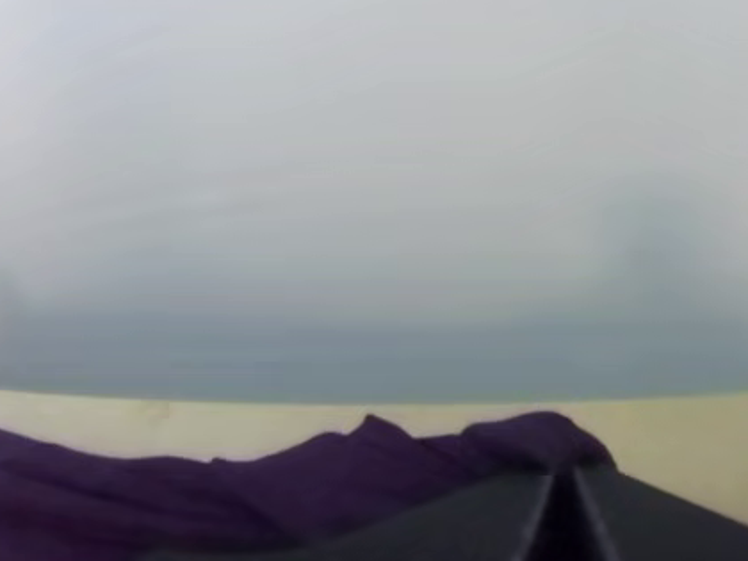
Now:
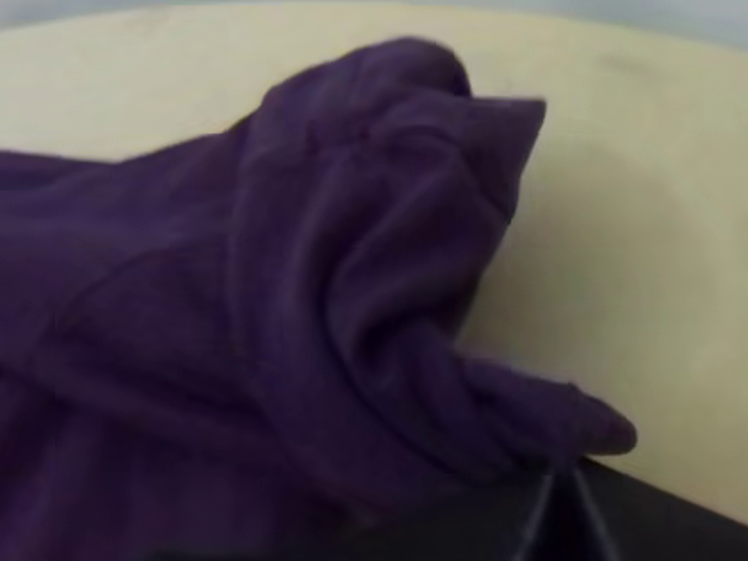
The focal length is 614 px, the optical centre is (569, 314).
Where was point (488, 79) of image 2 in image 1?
hidden
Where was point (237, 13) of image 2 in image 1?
[227, 412]
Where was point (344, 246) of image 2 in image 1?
out of view
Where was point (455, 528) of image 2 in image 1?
on the gripper
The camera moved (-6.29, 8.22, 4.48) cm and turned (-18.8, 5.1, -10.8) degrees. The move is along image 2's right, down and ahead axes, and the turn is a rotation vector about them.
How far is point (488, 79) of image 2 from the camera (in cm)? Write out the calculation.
Match in image 1: hidden, so can't triangulate
Depth ~ 27.0 cm
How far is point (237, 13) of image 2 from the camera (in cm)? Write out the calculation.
Match in image 1: (227, 412)
Lens distortion: too large to triangulate
Depth ~ 29.3 cm
